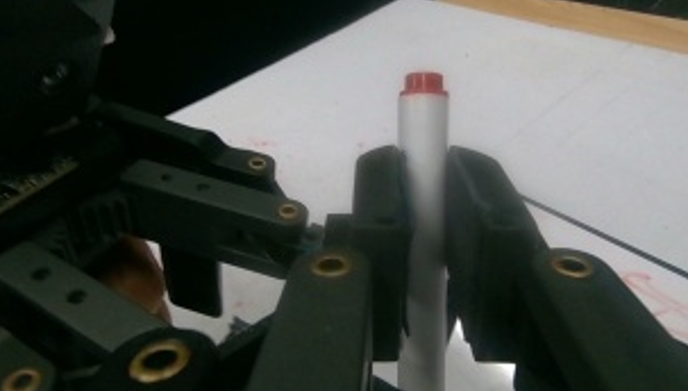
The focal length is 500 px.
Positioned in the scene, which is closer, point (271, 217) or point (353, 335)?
point (353, 335)

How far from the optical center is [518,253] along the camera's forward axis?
2.88 inches

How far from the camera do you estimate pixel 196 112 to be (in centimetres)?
46.1

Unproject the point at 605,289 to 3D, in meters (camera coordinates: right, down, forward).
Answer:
(0.034, 0.012, 0.063)

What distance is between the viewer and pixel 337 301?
6.4 centimetres

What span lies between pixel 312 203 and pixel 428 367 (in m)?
0.233

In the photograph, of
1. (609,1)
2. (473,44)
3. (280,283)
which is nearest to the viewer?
(280,283)

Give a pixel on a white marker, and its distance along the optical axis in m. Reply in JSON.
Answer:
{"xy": [423, 221], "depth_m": 0.093}

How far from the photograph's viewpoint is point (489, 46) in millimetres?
435

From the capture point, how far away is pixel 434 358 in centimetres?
9.7

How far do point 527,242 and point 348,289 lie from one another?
0.028 metres

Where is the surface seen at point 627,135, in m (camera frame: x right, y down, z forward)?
(0.183, -0.039, 0.302)

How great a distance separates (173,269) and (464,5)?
50.7 cm

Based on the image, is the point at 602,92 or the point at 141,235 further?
the point at 602,92

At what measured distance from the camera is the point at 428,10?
0.527 meters

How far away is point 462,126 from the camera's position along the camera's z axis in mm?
351

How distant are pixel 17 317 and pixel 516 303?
9.5 cm

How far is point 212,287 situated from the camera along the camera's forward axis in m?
0.162
